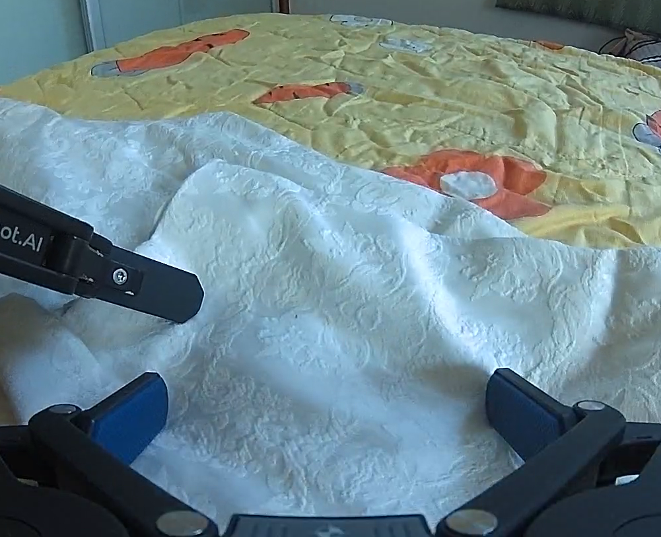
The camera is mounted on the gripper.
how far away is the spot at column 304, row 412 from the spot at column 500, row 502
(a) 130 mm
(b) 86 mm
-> b
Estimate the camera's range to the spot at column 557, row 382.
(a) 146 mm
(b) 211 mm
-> a
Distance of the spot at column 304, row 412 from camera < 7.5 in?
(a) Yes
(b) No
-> a
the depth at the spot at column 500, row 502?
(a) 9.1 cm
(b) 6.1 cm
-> b
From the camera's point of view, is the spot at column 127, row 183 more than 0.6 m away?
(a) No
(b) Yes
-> a
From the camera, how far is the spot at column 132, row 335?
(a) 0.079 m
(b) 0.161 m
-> b
